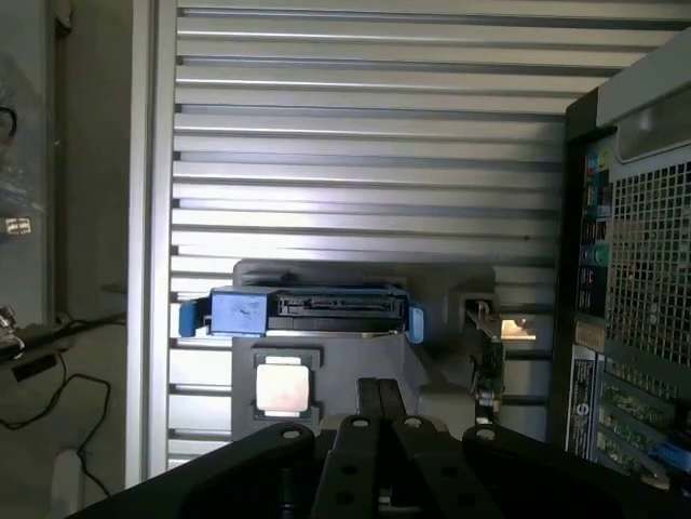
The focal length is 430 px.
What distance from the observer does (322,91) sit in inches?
14.03

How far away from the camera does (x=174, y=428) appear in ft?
1.22

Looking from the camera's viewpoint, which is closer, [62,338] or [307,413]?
[307,413]

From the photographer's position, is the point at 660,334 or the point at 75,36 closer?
the point at 660,334

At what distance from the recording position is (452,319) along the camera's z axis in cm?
35.1

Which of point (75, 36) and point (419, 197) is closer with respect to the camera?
point (419, 197)

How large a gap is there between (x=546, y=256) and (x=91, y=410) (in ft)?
4.42

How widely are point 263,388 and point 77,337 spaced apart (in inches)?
45.34

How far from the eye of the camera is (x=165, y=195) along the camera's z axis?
36.3 cm

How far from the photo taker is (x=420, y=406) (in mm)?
219

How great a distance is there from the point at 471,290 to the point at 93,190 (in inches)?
47.45

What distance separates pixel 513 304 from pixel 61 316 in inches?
51.37

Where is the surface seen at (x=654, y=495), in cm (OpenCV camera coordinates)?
(5.8, 4.3, 7.8)

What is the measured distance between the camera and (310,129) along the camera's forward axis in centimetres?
35.8

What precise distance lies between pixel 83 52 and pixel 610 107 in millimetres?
1374

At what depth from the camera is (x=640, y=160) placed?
269 mm

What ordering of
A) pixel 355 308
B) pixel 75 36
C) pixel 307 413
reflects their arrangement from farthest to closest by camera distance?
pixel 75 36, pixel 307 413, pixel 355 308

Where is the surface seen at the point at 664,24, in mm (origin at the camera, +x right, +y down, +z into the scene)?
(263, -197, 346)

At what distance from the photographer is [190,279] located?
0.36 metres

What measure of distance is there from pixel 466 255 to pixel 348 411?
16.3 cm

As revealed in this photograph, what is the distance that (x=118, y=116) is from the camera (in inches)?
46.85

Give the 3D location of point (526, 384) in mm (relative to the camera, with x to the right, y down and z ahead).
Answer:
(155, 102, 360)

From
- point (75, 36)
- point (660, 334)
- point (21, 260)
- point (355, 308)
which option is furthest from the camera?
point (75, 36)
